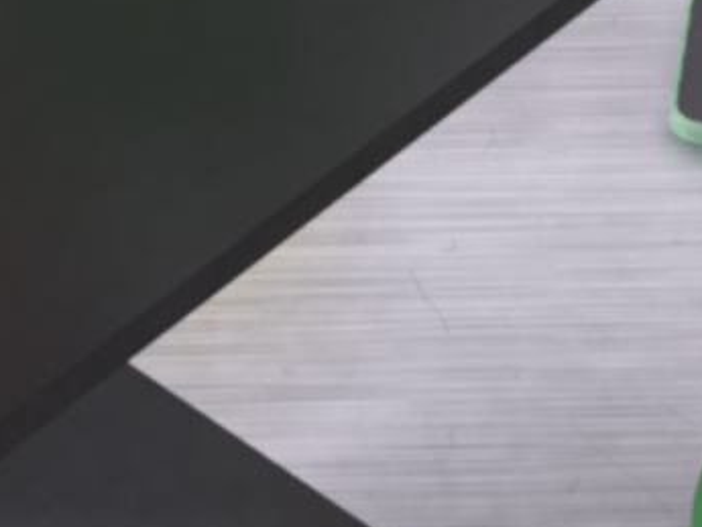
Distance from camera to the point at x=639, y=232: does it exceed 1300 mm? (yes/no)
no
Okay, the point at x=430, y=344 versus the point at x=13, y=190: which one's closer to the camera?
the point at x=13, y=190
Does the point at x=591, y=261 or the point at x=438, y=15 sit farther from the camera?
the point at x=591, y=261
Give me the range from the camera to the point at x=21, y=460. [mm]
541 mm
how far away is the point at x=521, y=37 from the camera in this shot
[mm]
527 mm
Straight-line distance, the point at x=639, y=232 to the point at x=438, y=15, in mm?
130 mm
